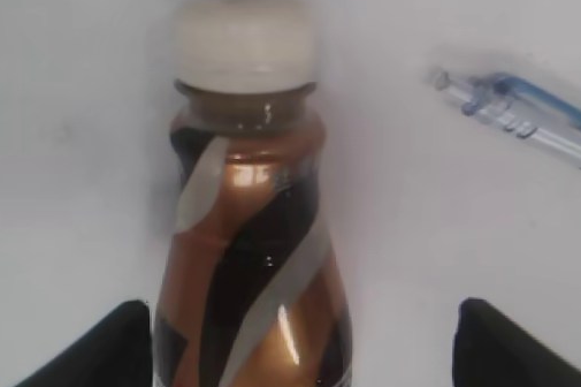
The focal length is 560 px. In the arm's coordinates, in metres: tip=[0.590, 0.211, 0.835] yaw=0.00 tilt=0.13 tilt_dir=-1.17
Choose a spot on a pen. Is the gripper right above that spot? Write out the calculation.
Pen: pixel (504, 101)
Where the gripper would land: (300, 291)
Error right in the image ≈ 0.059 m
Error up in the image ≈ 0.032 m
Image right, in the arm's axes = (cos(yaw), sin(yaw)) = (cos(0.00), sin(0.00)) = (1.000, 0.000)
Image up, in the arm's axes = (-sin(yaw), cos(yaw)) = (0.000, 1.000)
Move = error right * image right + error up * image up = 0.059 * (1.000, 0.000) + 0.032 * (0.000, 1.000) = (0.059, 0.032) m
New position = tip + move = (0.590, 0.211) + (0.059, 0.032) = (0.649, 0.243) m
Length of the move = sqrt(0.059^2 + 0.032^2) = 0.067 m
Lined up (within 0.02 m)? 0.067 >= 0.02, so no
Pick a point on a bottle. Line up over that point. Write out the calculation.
Bottle: pixel (253, 342)
Where the gripper would land: (300, 291)
Error right in the image ≈ -0.012 m
Error up in the image ≈ -0.011 m
Image right, in the arm's axes = (cos(yaw), sin(yaw)) = (cos(0.00), sin(0.00)) = (1.000, 0.000)
Image up, in the arm's axes = (-sin(yaw), cos(yaw)) = (0.000, 1.000)
Move = error right * image right + error up * image up = -0.012 * (1.000, 0.000) + (-0.011) * (0.000, 1.000) = (-0.012, -0.011) m
New position = tip + move = (0.590, 0.211) + (-0.012, -0.011) = (0.578, 0.200) m
Length of the move = sqrt((-0.012)^2 + (-0.011)^2) = 0.016 m
Already lined up (within 0.02 m)? 0.016 < 0.02, so yes
